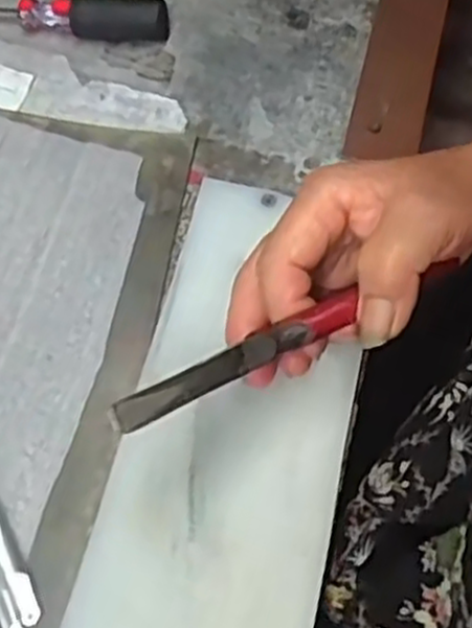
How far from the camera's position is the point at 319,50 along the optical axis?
430 mm

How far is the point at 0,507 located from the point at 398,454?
0.645 ft

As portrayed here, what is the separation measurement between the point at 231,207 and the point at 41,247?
0.309 feet

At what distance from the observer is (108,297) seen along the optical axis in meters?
0.38

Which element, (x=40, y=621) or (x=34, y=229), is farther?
(x=34, y=229)

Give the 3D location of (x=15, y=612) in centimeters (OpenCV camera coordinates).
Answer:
(-8.5, 11.4, 34.0)

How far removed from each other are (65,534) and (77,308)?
97 millimetres

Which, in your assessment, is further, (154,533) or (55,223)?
(55,223)

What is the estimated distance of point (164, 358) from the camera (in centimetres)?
37.0

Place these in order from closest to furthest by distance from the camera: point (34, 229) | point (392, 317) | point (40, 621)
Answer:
point (392, 317)
point (40, 621)
point (34, 229)

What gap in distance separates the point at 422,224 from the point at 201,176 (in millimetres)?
157

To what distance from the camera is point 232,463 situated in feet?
1.16

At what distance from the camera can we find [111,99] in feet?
1.40

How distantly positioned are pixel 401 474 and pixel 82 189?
0.22 metres

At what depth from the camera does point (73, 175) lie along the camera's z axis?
1.323 ft

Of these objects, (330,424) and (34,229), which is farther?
(34,229)

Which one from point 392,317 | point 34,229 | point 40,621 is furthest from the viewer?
point 34,229

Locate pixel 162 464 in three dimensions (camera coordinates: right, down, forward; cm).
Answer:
(-3.0, 6.2, 35.8)

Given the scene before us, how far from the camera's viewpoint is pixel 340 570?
1.402ft

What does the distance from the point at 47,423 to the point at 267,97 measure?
0.20 metres

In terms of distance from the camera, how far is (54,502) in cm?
35.7

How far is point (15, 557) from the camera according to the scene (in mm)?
348

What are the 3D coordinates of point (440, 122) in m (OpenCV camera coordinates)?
(0.312, -0.292, 1.160)
